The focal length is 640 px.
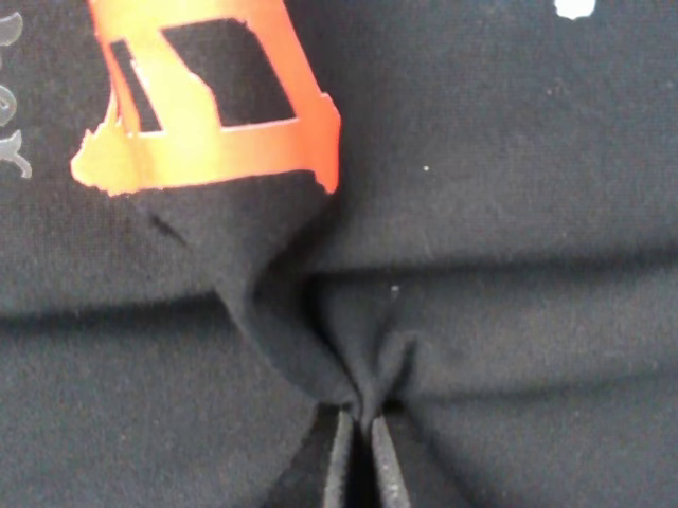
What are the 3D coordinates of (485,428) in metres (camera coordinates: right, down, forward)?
(0.025, 0.029, 0.109)

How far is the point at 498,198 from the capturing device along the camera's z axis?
0.10 m

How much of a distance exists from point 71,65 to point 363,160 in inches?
1.83

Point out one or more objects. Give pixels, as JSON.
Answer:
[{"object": "red character", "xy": [213, 96]}]

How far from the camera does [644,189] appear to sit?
0.10 meters

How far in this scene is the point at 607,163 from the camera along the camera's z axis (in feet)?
0.33

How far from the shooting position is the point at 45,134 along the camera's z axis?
100mm

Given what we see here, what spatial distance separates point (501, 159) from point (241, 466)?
6.9cm

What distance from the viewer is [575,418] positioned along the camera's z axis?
10.9 centimetres

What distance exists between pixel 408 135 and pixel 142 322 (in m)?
0.05

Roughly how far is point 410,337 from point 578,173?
3.7cm

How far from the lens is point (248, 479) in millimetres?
113

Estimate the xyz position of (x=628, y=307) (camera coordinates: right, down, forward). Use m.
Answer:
(0.047, 0.008, 0.105)

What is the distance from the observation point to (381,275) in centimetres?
10.5

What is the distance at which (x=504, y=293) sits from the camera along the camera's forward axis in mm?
106
